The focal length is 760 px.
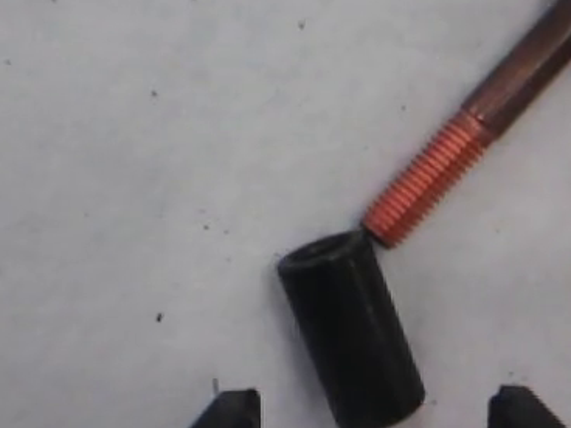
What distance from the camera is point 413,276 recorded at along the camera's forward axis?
0.522 feet

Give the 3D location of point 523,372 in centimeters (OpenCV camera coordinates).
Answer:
(5.3, 3.6, 16.4)

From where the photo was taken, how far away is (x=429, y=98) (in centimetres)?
15.2

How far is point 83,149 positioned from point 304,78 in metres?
0.04

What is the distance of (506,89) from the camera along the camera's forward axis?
14.0cm

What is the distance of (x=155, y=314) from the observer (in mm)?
158

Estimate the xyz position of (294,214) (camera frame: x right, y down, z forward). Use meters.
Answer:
(0.002, 0.000, 0.155)

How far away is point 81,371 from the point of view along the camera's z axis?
6.27 inches

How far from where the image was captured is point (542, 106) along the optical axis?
0.15 metres

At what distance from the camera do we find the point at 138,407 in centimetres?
16.2

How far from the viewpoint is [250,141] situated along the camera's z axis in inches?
5.97

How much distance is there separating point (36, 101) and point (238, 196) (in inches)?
1.61

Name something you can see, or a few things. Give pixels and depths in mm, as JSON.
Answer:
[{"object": "black sleeve", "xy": [352, 329], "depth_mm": 142}]

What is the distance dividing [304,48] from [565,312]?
8.1cm
